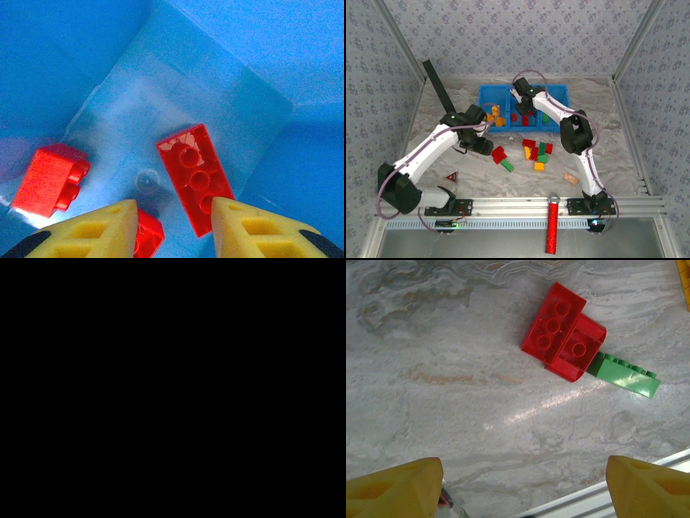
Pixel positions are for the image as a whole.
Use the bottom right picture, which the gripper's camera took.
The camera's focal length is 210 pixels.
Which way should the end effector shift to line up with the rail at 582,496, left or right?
Right, no doubt.

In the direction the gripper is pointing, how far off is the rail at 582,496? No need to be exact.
12cm in the pointing direction.

